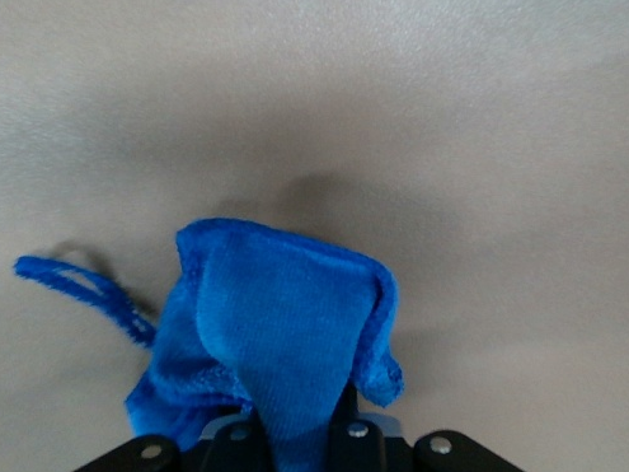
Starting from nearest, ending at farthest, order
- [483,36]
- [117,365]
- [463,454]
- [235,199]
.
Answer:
1. [463,454]
2. [483,36]
3. [235,199]
4. [117,365]

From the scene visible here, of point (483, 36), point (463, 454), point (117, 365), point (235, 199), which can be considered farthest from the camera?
point (117, 365)

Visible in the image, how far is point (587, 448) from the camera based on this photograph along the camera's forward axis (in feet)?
0.618

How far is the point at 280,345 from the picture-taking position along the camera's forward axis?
0.424 feet

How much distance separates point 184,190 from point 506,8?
4.46 inches

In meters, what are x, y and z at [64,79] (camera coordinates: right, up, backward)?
(-0.076, 0.048, -0.151)

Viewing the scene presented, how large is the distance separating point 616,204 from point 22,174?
0.194 metres

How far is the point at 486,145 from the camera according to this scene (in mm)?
151

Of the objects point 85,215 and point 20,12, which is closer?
point 20,12

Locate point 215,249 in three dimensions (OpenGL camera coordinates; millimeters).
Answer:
(-28, -4, -140)

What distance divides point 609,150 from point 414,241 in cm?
6.8

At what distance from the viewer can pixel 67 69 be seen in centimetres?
15.0

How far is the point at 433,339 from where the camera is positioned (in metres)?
0.175

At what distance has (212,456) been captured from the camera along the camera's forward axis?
0.112 metres

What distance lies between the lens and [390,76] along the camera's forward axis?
0.146 m

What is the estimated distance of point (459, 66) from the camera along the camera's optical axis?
0.472 ft

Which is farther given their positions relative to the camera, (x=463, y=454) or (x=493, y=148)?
(x=493, y=148)

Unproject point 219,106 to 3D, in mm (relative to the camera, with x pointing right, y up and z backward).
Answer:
(-29, 40, -151)

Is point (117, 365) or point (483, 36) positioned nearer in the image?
point (483, 36)

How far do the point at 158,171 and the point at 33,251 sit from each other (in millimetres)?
53

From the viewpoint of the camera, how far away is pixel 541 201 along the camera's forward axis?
15.7 centimetres

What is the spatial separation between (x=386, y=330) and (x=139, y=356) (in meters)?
0.094

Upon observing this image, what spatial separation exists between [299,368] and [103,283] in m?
0.083
